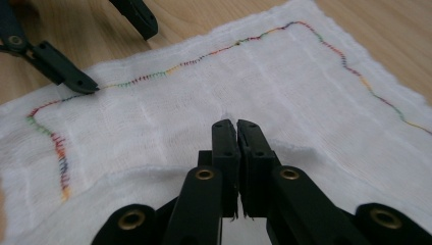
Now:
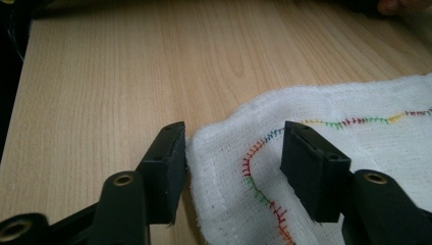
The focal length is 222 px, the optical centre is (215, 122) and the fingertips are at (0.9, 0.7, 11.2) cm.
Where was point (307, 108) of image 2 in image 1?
[104, 78]
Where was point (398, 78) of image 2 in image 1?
[182, 40]
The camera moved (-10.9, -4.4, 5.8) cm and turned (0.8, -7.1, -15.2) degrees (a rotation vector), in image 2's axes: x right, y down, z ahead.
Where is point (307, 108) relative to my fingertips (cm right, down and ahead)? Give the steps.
Same point in image 1: (104, 78)
Lens distortion: small
Without the rotation = (104, 78) rotated by (-0.8, 7.1, 15.2) degrees = (150, 61)
Parallax in x = 150 - 307 = -157 px
Pixels from centre = 150 - 215 = -65 px
Depth = (focal length · move right - pixels from centre · move ahead) / parallax = (222 · (-10.9) - (-65) · 5.8) / (-157) = (-2419.8 - (-377)) / (-157) = -2042.8 / (-157) = 13.0 cm
Right of the camera = (x - centre x) · depth / focal length = (307 - 215) · 13.0 / 222 = 5.4 cm
Down from the camera = (y - centre y) · depth / focal length = (108 - 122) · 13.0 / 222 = -0.8 cm
From the fingertips = (right, down, depth) - fingertips = (5.4, -0.8, 13.0) - (0.9, 0.7, 11.2) = (4.5, -1.5, 1.8) cm
Between the fingers? no
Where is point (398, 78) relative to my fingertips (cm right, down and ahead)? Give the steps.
Same point in image 1: (182, 40)
Lens distortion: small
Without the rotation = (182, 40) rotated by (-0.8, 7.1, 15.2) degrees = (231, 42)
Parallax in x = 231 - 398 = -167 px
Pixels from centre = 231 - 215 = 16 px
Depth = (focal length · move right - pixels from centre · move ahead) / parallax = (222 · (-10.9) - 16 · 5.8) / (-167) = (-2419.8 - 92.8) / (-167) = -2512.6 / (-167) = 15.0 cm
Right of the camera = (x - centre x) · depth / focal length = (398 - 215) · 15.0 / 222 = 12.4 cm
Down from the camera = (y - centre y) · depth / focal length = (78 - 122) · 15.0 / 222 = -3.0 cm
From the fingertips = (right, down, depth) - fingertips = (12.4, -3.0, 15.0) - (0.9, 0.7, 11.2) = (11.5, -3.7, 3.8) cm
Between the fingers? no
